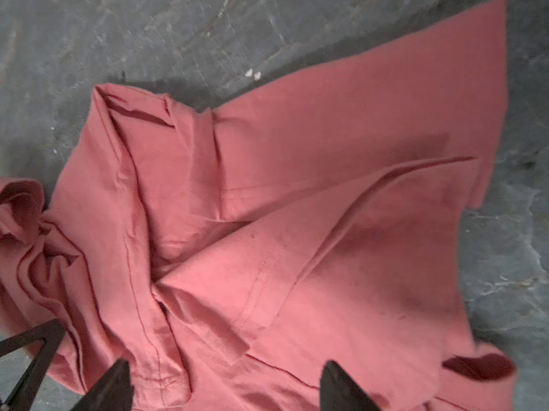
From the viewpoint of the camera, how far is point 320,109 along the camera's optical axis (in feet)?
0.580

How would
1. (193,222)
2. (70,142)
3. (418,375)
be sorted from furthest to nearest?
(70,142), (193,222), (418,375)

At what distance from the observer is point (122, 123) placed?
226 millimetres

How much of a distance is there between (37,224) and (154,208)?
0.147m

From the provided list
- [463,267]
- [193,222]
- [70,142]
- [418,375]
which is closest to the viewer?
[418,375]

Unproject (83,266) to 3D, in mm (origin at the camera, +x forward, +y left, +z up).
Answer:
(241, 190, -57)

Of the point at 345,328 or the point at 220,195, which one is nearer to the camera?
the point at 345,328

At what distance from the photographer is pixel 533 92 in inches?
6.51

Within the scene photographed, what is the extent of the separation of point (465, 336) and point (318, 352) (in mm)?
76

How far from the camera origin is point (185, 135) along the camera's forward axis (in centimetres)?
19.6

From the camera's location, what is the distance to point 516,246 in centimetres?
16.6

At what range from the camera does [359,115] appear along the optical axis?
0.171 metres

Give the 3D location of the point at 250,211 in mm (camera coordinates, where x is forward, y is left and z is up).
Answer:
(185, 18, -4)

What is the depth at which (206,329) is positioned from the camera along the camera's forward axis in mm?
182

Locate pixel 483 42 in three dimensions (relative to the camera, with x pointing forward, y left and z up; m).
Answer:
(0.158, -0.100, 0.075)

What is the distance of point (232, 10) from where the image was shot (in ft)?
0.689

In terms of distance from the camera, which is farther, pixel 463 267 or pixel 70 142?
pixel 70 142

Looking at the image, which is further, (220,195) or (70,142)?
(70,142)

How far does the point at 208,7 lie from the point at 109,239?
0.205 meters

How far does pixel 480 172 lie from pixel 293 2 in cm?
15.2

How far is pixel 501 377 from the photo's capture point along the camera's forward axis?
0.504 feet

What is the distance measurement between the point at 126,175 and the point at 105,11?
0.509ft

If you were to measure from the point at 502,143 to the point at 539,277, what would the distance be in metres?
0.067
